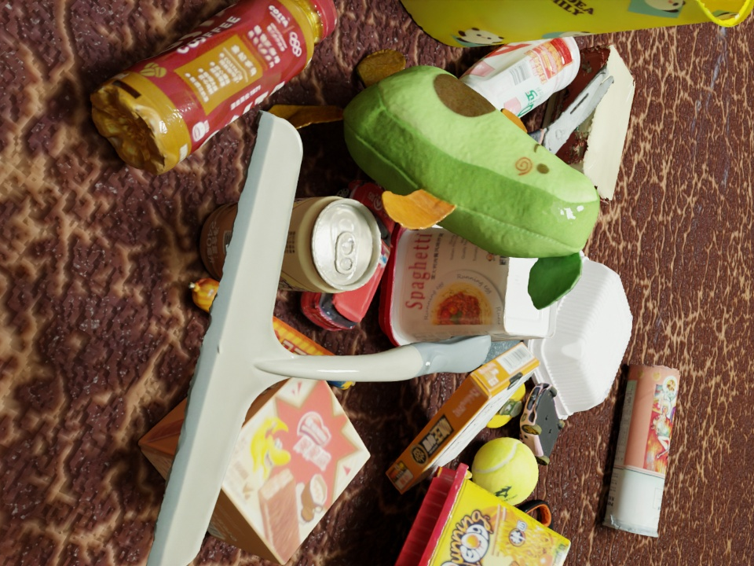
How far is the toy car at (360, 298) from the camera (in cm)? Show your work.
Edges: (381, 188), (321, 327)
Real span across the line of sight ≈ 11.7 cm
Apparent span = √((381 - 321)² + (327 - 188)²) = 151 px
Focal length ≈ 720 px
Depth = focal length × real span / apparent span = 720 × 11.7 / 151 = 55.8 cm
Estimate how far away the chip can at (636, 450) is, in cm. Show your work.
Edges: (654, 366), (630, 532)
Real span across the line of sight ≈ 22.1 cm
Apparent span = √((654 - 630)² + (532 - 366)²) = 168 px
Depth = focal length × real span / apparent span = 720 × 22.1 / 168 = 94.7 cm
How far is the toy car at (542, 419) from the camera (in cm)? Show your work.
Edges: (540, 383), (546, 464)
Real span across the line of sight ≈ 8.6 cm
Apparent span = √((546 - 540)² + (464 - 383)²) = 81 px
Depth = focal length × real span / apparent span = 720 × 8.6 / 81 = 76.4 cm
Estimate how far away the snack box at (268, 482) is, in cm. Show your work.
Edges: (181, 401), (301, 545)
Real span across the line of sight ≈ 12.3 cm
Apparent span = √((301 - 181)² + (545 - 401)²) = 187 px
Depth = focal length × real span / apparent span = 720 × 12.3 / 187 = 47.4 cm
